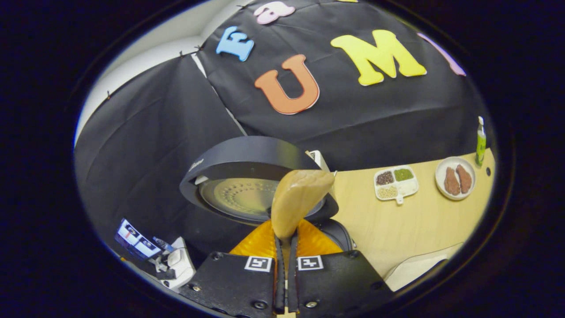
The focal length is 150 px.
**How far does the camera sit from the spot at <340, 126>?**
58.9 cm

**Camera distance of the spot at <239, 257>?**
6.1 cm

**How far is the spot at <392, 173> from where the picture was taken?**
43.2 cm

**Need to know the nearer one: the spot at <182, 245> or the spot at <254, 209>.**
The spot at <254, 209>

